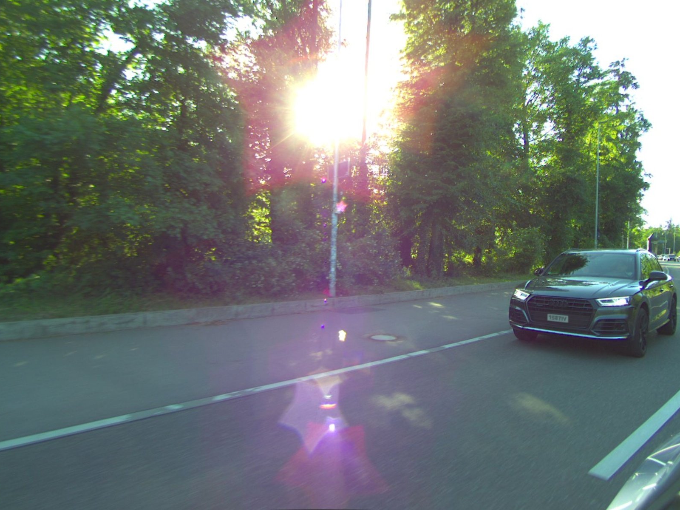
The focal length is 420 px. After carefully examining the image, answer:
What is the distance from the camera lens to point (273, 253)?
1142 centimetres

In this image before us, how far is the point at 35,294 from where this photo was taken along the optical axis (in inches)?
331

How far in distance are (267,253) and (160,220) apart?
3501 millimetres

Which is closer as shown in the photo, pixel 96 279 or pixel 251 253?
pixel 96 279

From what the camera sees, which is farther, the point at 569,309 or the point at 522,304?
the point at 522,304

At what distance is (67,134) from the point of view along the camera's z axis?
657 centimetres

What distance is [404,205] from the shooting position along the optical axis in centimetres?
1855

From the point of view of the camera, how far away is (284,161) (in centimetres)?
1533

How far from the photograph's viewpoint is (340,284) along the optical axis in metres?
12.3

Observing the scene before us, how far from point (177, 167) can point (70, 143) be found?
252 cm

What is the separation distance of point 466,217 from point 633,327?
46.9ft

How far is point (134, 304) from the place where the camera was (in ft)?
28.5

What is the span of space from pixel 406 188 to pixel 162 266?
10.5 metres

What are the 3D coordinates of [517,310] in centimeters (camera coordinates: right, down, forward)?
(296, 90, 721)

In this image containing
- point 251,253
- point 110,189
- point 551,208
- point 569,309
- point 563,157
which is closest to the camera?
point 569,309

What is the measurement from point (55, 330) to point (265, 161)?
918 cm

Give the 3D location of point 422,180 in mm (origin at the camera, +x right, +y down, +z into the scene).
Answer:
(3234, -2803, 16699)

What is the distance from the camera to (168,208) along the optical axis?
8.79 m

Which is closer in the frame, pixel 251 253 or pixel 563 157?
pixel 251 253

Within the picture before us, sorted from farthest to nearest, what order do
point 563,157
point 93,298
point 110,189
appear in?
point 563,157 → point 93,298 → point 110,189

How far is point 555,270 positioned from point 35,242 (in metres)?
11.1

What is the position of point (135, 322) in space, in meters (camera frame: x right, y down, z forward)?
(-4.04, 1.28, 8.17)

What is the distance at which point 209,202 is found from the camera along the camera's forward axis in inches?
441
